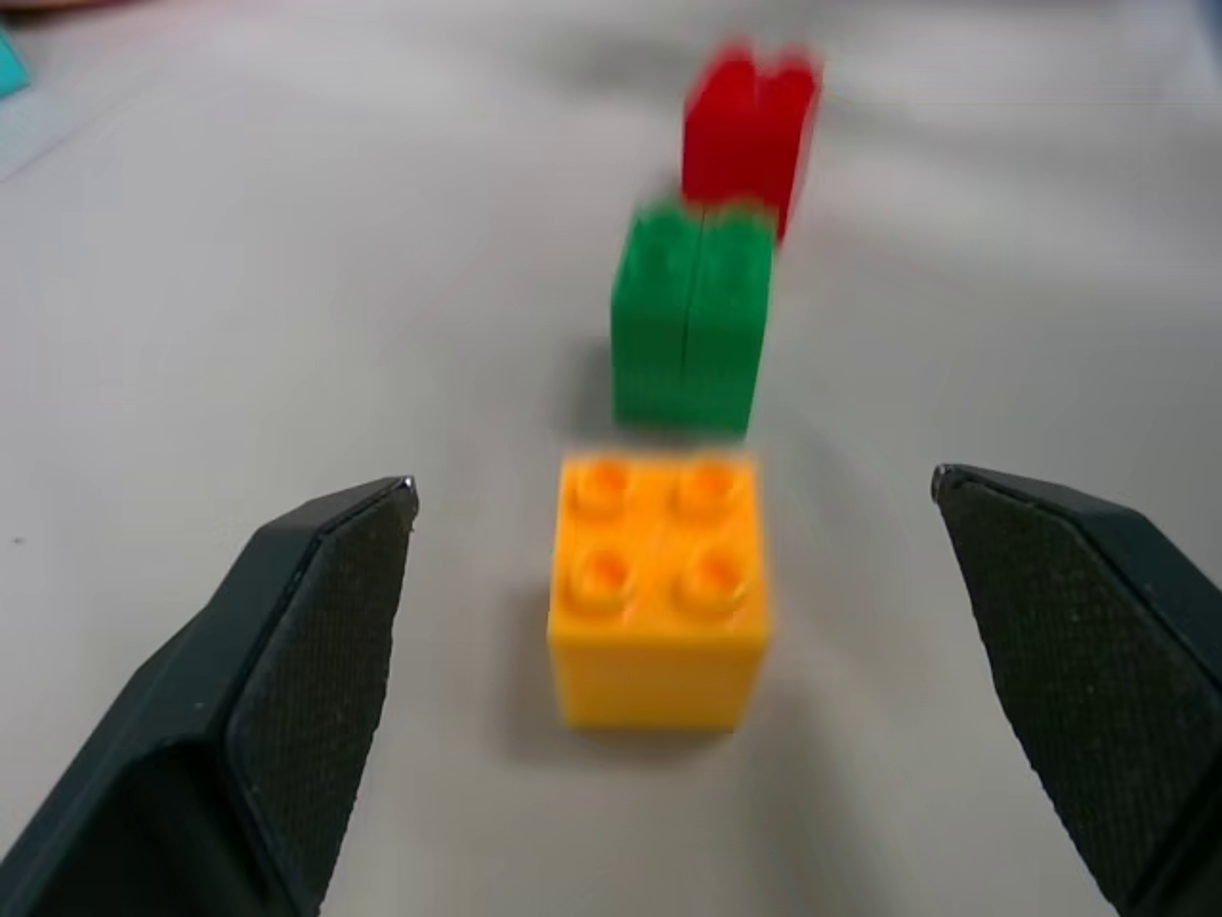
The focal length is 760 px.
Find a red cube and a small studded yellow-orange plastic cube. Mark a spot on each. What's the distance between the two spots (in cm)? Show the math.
Red cube: at (749, 119), depth: about 18.3 cm
Small studded yellow-orange plastic cube: at (659, 621), depth: about 10.3 cm
Offset across the image: about 10.9 cm
Depth offset = 18.3 - 10.3 = 8.0 cm
Total distance = sqrt(offset across the image^2 + depth offset^2) = sqrt(10.9^2 + 8.0^2) = 13.5 cm
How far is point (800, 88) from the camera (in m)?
0.188
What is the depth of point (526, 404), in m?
0.176
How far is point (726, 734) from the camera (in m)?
0.126
